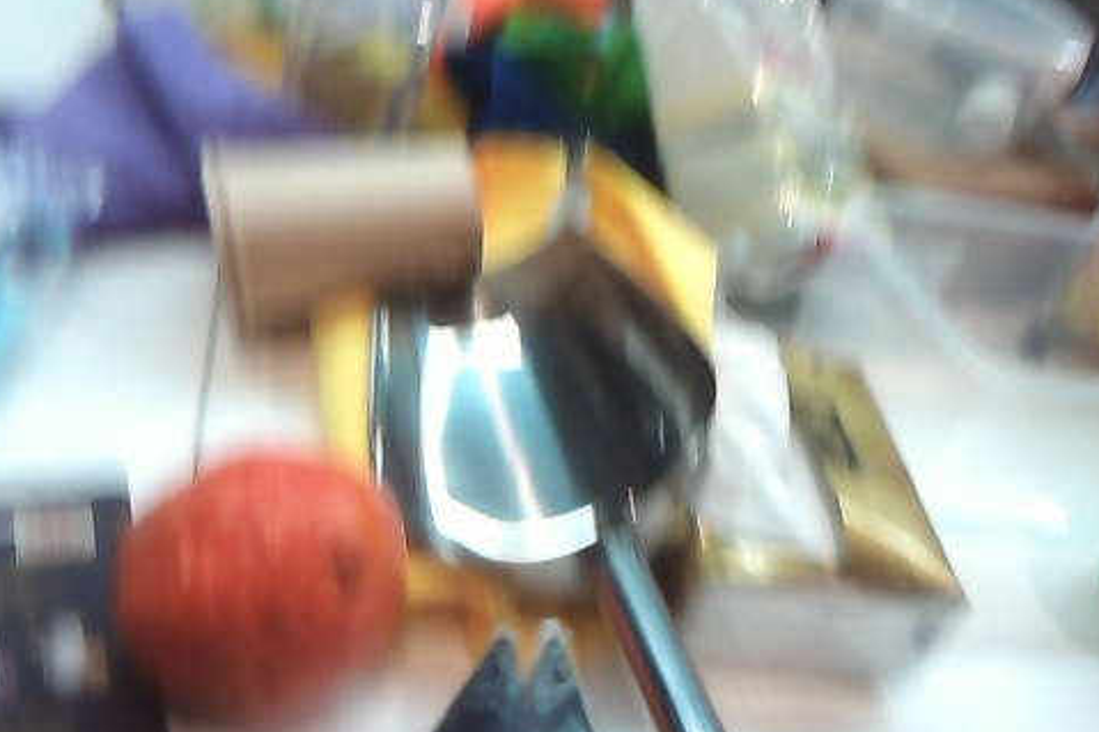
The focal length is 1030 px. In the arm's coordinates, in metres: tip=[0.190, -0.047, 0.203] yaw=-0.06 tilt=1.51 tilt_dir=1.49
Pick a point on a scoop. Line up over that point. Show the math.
Scoop: at (510, 425)
Where the gripper would land: below the picture
Error right in the picture ≈ 0.018 m
Error up in the picture ≈ 0.211 m
Picture right, in the arm's axes = (cos(yaw), sin(yaw)) = (cos(-0.06), sin(-0.06)) = (0.998, -0.060)
Picture up, in the arm's axes = (-sin(yaw), cos(yaw)) = (0.060, 0.998)
Move = error right * picture right + error up * picture up = 0.018 * (0.998, -0.060) + 0.211 * (0.060, 0.998) = (0.031, 0.209) m
Goal = tip + move = (0.190, -0.047) + (0.031, 0.209) = (0.221, 0.162) m
Distance to move = sqrt(0.031^2 + 0.209^2) = 0.211 m
Lined up to begin with (within 0.02 m)? 0.211 >= 0.02, so no
